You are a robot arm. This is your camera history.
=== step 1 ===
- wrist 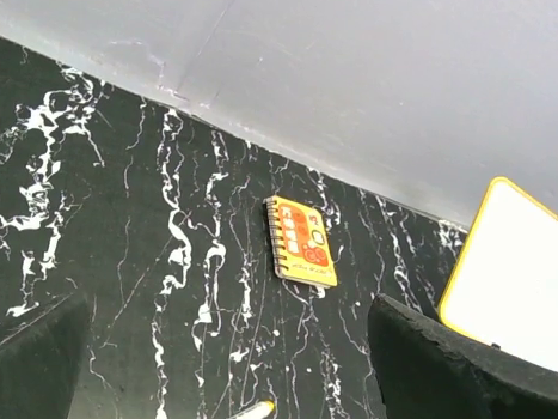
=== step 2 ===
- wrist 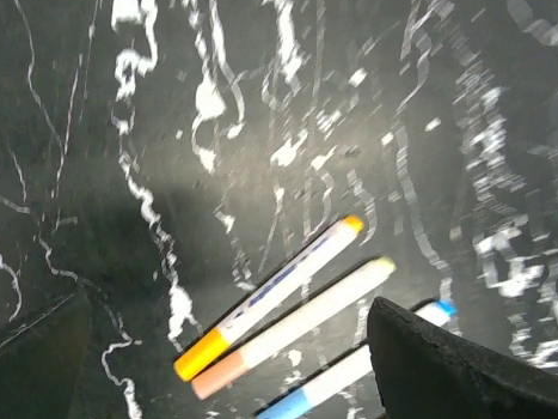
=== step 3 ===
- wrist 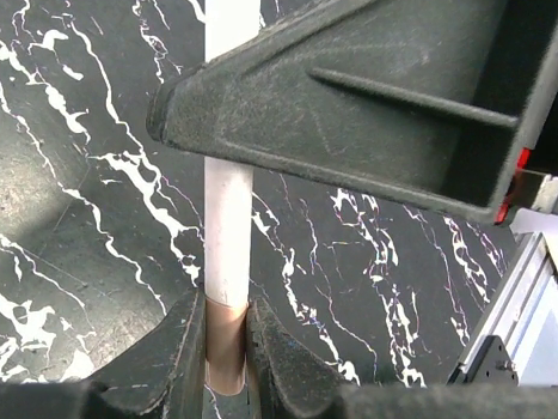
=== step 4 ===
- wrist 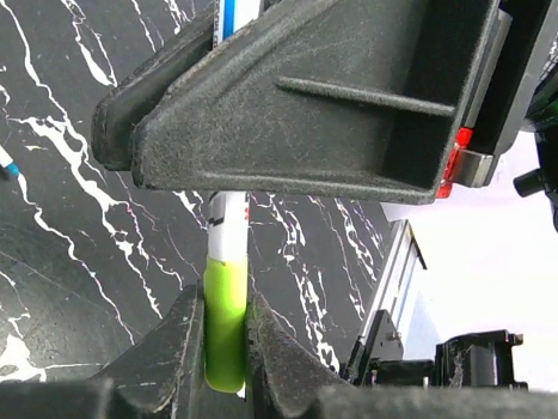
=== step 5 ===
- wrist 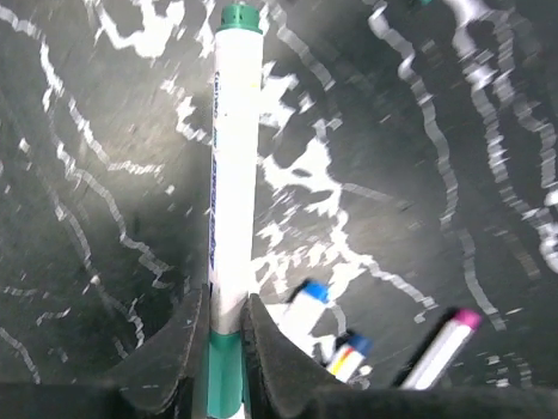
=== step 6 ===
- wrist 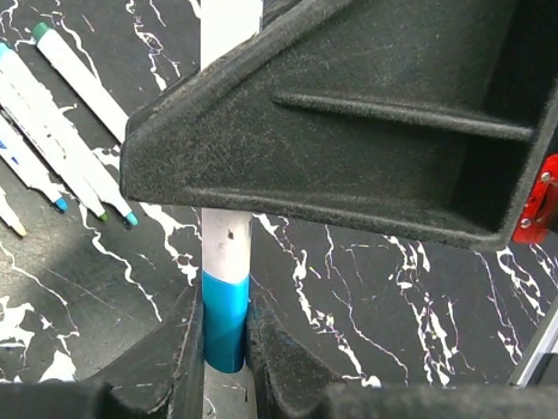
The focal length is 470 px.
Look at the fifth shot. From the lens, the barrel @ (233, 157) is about 129 mm away.
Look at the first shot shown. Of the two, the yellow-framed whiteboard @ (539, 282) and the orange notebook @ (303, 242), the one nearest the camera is the orange notebook.
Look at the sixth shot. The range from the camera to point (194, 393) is 92 mm.
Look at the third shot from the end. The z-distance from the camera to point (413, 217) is 711 mm.
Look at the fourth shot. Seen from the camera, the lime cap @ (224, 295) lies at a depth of 119 mm.
